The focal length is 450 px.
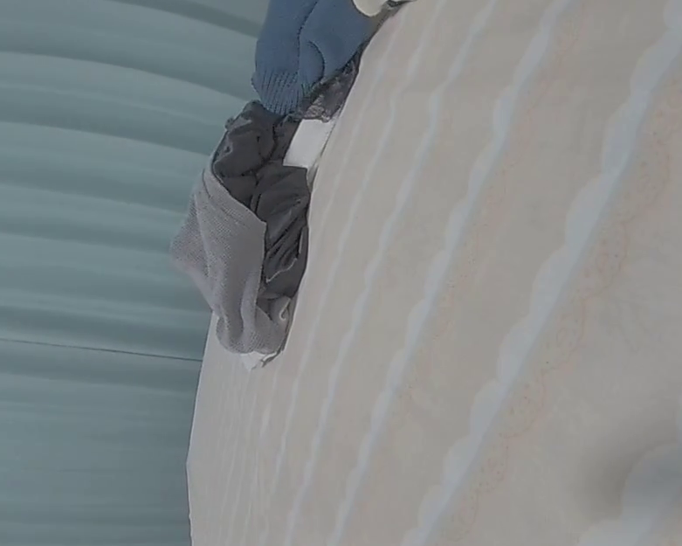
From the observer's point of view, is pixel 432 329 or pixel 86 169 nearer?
pixel 432 329

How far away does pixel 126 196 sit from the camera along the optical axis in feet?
5.242

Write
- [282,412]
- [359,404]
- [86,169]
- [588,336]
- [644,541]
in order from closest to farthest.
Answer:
1. [644,541]
2. [588,336]
3. [359,404]
4. [282,412]
5. [86,169]

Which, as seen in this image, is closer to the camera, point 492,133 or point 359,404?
point 492,133

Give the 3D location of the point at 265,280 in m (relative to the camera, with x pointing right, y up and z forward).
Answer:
(-0.077, -0.007, 0.484)

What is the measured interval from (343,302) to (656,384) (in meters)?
0.257

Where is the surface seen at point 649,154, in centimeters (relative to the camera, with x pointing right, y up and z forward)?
(9.4, 4.4, 12.7)

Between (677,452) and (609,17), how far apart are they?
0.170 metres

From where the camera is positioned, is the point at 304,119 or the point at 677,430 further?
the point at 304,119

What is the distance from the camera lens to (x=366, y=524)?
24.0 centimetres

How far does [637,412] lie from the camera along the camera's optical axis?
104 millimetres

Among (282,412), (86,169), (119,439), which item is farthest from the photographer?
(119,439)

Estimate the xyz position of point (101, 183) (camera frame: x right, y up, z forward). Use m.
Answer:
(-0.810, 0.333, 1.561)

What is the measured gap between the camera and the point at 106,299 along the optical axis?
1.708 m

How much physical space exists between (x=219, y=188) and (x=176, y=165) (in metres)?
1.216

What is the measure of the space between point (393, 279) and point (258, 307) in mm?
238

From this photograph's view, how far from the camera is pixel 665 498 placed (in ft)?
0.285

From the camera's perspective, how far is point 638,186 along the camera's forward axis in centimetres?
12.8

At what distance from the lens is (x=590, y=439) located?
117 mm

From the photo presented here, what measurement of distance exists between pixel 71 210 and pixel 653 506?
5.965 ft

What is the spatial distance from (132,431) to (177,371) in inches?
15.43

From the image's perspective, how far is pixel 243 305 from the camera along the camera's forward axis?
0.473m

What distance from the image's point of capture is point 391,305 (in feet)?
0.882
